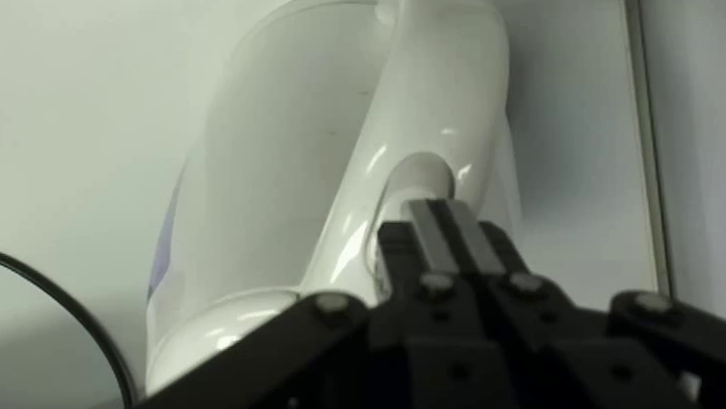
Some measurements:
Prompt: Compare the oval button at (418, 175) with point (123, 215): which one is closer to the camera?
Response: the oval button at (418, 175)

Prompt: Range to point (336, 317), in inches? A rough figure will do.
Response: 5 in

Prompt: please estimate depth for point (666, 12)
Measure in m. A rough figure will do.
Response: 0.35 m

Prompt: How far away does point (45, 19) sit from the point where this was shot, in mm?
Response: 417 mm

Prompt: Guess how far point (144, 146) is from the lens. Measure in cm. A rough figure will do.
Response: 46 cm

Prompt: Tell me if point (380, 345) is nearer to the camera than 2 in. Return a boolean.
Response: false

